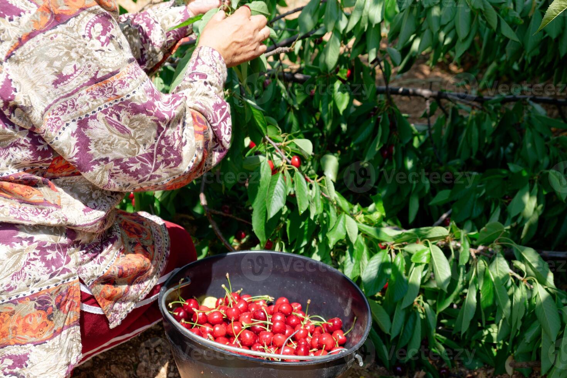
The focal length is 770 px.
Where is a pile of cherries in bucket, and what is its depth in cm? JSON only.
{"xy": [262, 326], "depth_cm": 114.0}
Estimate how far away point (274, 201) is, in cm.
123.3
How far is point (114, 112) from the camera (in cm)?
92.1
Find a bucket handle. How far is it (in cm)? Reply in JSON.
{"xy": [230, 347], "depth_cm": 97.2}
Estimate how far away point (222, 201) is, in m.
1.574
